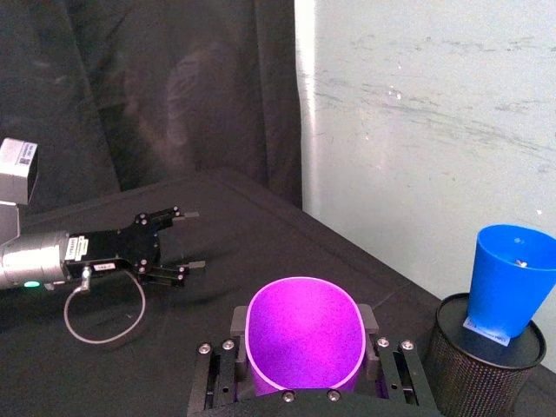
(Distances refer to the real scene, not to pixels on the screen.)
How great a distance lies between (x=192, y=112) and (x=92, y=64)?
0.225 meters

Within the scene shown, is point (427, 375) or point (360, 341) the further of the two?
point (427, 375)

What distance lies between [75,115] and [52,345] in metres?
0.475

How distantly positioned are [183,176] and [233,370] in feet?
2.569

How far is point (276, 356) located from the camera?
6.67 inches

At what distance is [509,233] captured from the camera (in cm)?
29.5

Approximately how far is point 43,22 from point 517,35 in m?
0.803

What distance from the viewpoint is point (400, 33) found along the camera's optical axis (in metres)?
0.688

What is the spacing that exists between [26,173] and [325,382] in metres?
0.279

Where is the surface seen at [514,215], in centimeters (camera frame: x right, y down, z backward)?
(41.9, 1.0, -59.8)

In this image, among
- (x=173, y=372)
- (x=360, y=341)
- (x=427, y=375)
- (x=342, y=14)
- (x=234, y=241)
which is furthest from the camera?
(x=342, y=14)

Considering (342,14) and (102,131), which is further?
(342,14)

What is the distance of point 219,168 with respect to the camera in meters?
0.900

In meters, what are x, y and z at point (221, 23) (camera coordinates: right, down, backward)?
(-0.125, -0.414, -0.754)

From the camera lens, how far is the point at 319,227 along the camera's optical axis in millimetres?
634

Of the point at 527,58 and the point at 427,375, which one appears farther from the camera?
the point at 527,58

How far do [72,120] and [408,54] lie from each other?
2.287ft

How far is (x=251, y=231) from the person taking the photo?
24.77 inches

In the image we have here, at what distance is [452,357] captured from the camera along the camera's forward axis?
0.288 metres

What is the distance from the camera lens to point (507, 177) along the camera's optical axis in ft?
1.937

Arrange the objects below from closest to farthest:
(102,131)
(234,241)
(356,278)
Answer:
(356,278)
(234,241)
(102,131)

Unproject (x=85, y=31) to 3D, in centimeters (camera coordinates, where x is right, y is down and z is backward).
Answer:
(-37.5, -34.8, -66.4)

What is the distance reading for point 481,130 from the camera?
0.605m
